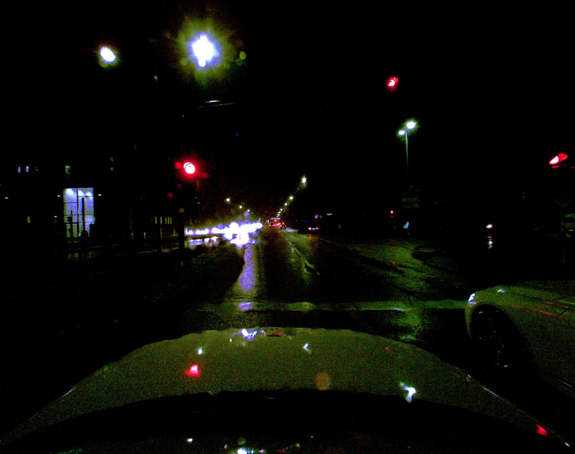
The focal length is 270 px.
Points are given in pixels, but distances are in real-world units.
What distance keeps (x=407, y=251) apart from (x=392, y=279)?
773 cm

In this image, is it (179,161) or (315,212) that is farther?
(315,212)

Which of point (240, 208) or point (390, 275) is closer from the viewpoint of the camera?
point (390, 275)

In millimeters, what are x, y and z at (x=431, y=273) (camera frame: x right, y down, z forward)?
(4288, 1364, 8500)

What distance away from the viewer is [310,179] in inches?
2309

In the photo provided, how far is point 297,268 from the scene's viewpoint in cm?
958

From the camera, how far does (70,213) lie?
84.9 feet

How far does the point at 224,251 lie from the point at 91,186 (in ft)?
130

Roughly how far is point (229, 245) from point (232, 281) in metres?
9.81

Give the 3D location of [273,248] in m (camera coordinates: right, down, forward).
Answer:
(-0.88, 1.32, 17.01)

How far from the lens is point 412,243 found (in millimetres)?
18835

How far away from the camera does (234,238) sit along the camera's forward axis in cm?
1658

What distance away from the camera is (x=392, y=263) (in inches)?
417

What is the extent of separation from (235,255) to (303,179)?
42353 mm

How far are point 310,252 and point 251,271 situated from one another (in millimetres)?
6034

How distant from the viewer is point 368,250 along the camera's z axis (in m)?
15.0

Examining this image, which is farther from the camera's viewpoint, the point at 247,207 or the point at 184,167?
the point at 247,207

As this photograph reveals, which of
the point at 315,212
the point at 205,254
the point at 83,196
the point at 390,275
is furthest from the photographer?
the point at 315,212

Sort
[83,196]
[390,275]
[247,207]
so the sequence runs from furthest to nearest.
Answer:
[247,207], [83,196], [390,275]

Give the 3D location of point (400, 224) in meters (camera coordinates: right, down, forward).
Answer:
(19.35, -0.37, 48.34)

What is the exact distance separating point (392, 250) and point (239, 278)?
9917 millimetres

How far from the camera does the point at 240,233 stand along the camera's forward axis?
4486cm

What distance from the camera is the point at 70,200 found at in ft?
87.0
